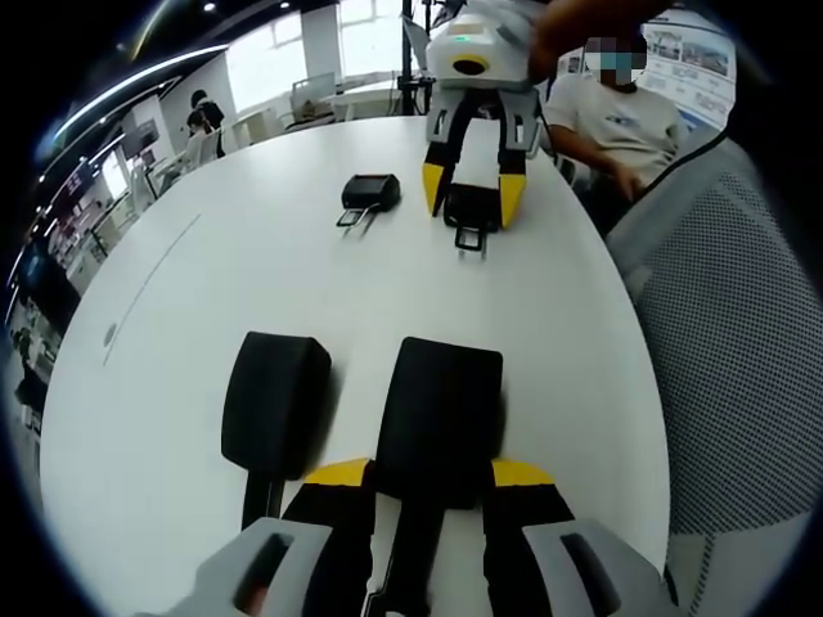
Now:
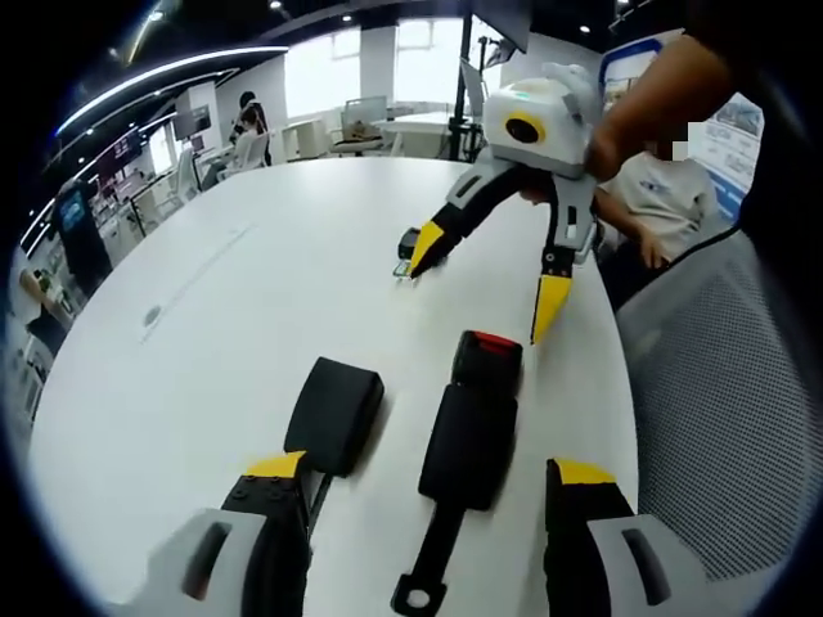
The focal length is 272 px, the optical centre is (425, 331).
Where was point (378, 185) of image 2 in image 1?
[324, 149]
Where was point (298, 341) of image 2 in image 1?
[238, 321]
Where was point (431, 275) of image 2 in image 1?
[382, 221]
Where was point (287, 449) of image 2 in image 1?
[224, 453]
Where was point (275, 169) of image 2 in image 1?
[225, 158]
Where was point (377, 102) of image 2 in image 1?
[325, 79]
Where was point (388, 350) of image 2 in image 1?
[336, 310]
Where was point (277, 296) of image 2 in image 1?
[218, 278]
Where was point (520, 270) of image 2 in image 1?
hidden
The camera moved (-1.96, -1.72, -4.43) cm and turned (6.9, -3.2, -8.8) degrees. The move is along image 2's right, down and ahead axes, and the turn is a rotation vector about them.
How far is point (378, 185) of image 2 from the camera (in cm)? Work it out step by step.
In image 1: (324, 149)
Lens distortion: too large to triangulate
Estimated depth: about 49.9 cm
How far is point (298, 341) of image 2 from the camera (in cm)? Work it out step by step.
In image 1: (238, 321)
Lens distortion: too large to triangulate
Estimated depth: about 23.3 cm
